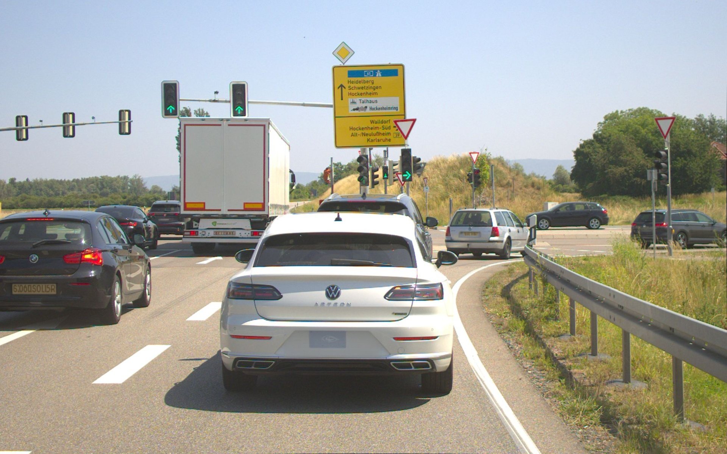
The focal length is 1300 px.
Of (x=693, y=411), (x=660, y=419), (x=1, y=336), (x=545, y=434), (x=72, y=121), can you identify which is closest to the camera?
(x=545, y=434)

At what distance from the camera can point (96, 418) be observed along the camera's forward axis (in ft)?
29.8

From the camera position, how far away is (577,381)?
11387mm

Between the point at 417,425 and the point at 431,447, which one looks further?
the point at 417,425

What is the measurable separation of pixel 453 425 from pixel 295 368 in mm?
1189

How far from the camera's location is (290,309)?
9303mm

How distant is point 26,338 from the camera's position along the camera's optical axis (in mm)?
14581

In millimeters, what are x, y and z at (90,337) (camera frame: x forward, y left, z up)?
(14731, 3075, -1298)

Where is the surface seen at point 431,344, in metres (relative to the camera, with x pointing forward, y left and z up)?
(9.32, -0.51, -0.87)

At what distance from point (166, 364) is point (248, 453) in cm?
427

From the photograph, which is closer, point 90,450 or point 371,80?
point 90,450

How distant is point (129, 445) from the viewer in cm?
816

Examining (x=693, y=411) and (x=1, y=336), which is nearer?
(x=693, y=411)

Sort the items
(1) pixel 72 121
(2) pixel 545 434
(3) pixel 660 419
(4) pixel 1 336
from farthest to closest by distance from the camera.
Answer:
(1) pixel 72 121
(4) pixel 1 336
(3) pixel 660 419
(2) pixel 545 434

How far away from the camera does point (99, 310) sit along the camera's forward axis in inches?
605

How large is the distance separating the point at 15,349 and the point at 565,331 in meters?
6.41

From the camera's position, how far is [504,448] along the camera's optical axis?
8169mm

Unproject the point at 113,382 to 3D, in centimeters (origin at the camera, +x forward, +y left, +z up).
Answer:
(1101, 210, -135)

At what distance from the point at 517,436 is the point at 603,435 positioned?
0.75 metres

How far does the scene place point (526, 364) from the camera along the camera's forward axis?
40.9ft

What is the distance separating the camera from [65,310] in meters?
15.1

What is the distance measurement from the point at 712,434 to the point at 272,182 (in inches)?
1121

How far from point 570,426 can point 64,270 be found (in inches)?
302
